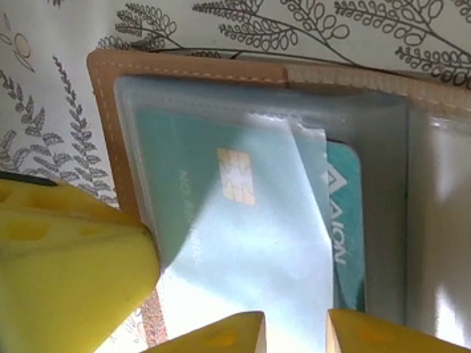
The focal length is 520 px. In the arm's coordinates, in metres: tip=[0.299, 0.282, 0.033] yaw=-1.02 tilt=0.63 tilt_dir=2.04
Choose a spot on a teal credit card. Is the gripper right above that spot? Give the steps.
Teal credit card: at (235, 219)
Where the gripper would land: (316, 314)
Gap right in the picture: about -0.018 m
Gap up in the picture: about 0.015 m
Picture right, in the arm's axes = (cos(yaw), sin(yaw)) = (cos(-1.02), sin(-1.02)) = (0.523, -0.852)
Picture up, in the arm's axes = (-sin(yaw), cos(yaw)) = (0.852, 0.523)
Move = gap right * picture right + gap up * picture up = -0.018 * (0.523, -0.852) + 0.015 * (0.852, 0.523) = (0.003, 0.023) m
New position = tip + move = (0.299, 0.282) + (0.003, 0.023) = (0.302, 0.305) m
Length of the move = sqrt(0.003^2 + 0.023^2) = 0.023 m
Lined up (within 0.02 m)? 0.023 >= 0.02, so no
